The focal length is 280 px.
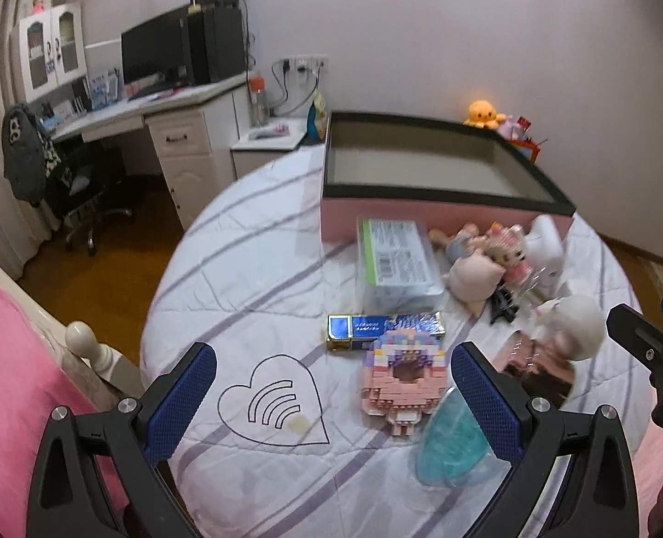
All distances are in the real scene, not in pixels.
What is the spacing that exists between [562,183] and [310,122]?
150.6cm

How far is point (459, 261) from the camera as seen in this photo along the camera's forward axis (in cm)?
20.7

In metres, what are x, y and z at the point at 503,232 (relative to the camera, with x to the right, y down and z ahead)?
(0.146, -0.030, 0.208)

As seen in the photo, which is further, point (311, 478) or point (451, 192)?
point (451, 192)

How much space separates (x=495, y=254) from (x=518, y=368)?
114 mm

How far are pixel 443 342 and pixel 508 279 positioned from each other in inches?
3.66

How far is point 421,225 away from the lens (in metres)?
0.23

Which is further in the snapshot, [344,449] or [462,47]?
[462,47]

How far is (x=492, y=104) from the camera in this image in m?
1.07

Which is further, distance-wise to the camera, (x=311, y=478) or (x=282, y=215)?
(x=282, y=215)

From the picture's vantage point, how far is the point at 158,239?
4.391ft

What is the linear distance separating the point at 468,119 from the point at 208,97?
44.72 inches

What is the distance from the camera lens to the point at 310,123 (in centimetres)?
116.7

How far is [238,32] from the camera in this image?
3.019ft

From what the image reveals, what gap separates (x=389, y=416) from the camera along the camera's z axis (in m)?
0.14

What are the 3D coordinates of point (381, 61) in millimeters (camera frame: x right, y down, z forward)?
(235, -970, 1053)

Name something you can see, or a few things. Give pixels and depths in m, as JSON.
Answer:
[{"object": "pink brick-built toy", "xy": [403, 386], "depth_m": 0.146}]

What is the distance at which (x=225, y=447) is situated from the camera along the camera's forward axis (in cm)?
13.5
